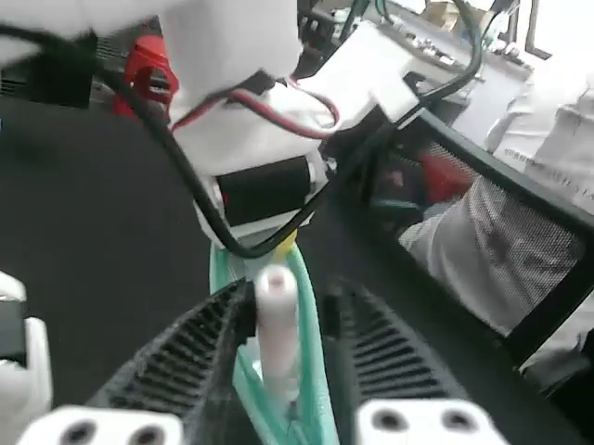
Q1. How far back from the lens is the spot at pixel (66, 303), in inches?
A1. It's 12.5 inches away.

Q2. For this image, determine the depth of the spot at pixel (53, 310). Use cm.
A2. It's about 31.0 centimeters away.

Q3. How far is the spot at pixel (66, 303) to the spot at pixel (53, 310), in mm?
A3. ~10 millimeters

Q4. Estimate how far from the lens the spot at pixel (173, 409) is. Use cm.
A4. The depth is 7.8 centimeters.

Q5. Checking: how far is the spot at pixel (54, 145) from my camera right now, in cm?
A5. Close to 44.8 centimeters.

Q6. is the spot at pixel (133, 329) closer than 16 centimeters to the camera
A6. No.

